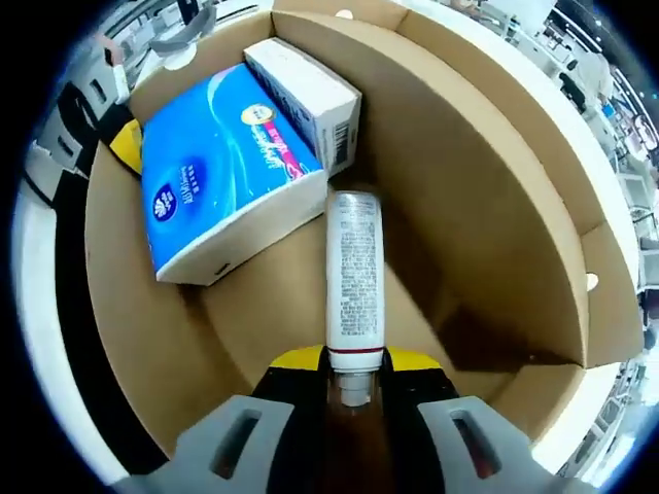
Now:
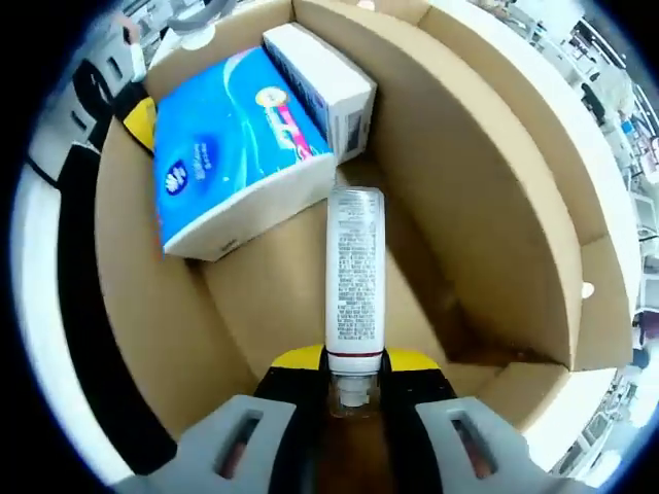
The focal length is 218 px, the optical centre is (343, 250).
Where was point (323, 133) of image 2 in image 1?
[312, 148]
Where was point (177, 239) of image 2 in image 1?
[170, 265]
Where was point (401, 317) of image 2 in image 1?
[403, 327]
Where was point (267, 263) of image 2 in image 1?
[263, 284]
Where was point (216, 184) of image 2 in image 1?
[206, 208]
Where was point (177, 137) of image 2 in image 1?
[164, 160]
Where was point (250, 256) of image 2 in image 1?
[246, 278]
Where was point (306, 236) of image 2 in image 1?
[301, 253]
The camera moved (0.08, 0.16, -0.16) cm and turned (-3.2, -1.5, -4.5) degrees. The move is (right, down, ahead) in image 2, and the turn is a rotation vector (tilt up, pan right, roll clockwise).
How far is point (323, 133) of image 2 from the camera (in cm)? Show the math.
In image 1: (312, 148)
Lens distortion: too large to triangulate
Depth by eye ≈ 10.2 cm
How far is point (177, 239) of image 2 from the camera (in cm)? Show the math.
In image 1: (170, 265)
Lens distortion: too large to triangulate
Depth by eye ≈ 7.4 cm
